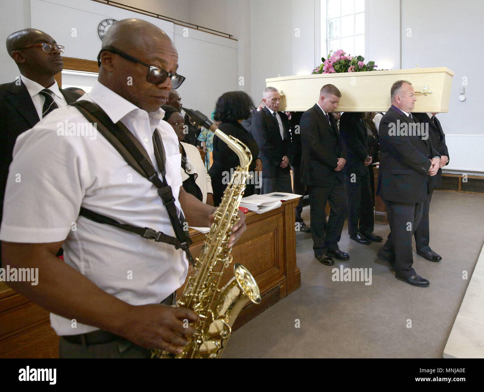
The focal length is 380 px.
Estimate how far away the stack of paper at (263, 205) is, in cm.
288.3
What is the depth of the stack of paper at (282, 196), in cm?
329.1
